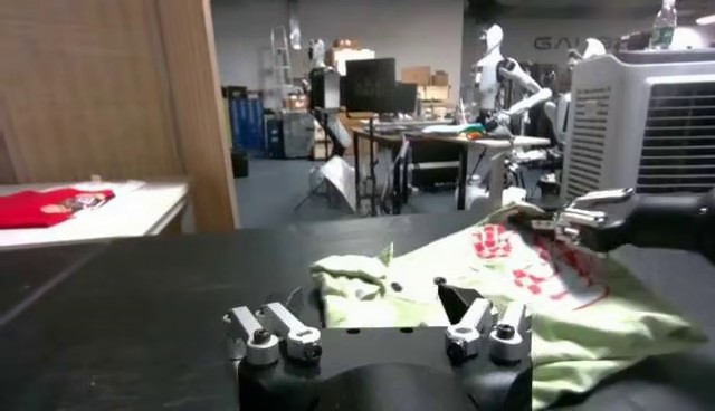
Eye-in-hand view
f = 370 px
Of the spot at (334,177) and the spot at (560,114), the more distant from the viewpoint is the spot at (334,177).
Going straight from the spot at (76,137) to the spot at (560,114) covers 2.2 metres.
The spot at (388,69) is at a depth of 2.2 metres.
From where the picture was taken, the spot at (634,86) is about 1.2 metres away.
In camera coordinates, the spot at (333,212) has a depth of 3.4 metres.
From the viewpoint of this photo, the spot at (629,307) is 0.3 metres away.
